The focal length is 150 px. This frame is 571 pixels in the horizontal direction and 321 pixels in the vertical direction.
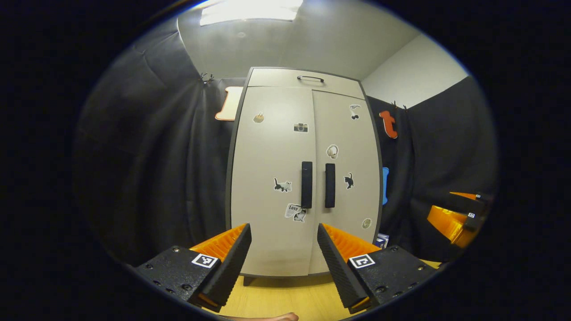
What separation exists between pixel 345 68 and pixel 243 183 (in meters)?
2.064

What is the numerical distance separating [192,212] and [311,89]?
0.902 metres

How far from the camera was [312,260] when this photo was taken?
1.146 ft

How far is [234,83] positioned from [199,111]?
0.337m

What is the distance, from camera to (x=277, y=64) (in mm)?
1507

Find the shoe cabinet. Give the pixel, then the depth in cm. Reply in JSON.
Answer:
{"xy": [308, 80], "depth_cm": 50.7}

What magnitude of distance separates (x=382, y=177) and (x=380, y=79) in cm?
166.8

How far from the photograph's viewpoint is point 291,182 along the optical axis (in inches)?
15.47

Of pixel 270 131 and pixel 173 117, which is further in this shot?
pixel 173 117

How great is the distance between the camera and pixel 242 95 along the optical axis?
17.95 inches

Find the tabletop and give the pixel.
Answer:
(285, 298)

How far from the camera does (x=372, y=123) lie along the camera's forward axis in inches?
18.04

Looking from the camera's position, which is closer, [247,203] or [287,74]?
[247,203]

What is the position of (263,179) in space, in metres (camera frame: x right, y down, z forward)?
(-0.059, 0.052, 0.390)

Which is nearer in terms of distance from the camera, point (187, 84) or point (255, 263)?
point (255, 263)

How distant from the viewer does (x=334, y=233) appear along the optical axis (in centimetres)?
11.3

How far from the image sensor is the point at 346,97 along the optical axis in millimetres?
493

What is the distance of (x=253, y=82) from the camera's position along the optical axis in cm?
48.4

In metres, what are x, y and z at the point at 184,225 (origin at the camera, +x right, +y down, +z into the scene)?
(-0.537, 0.378, 0.558)
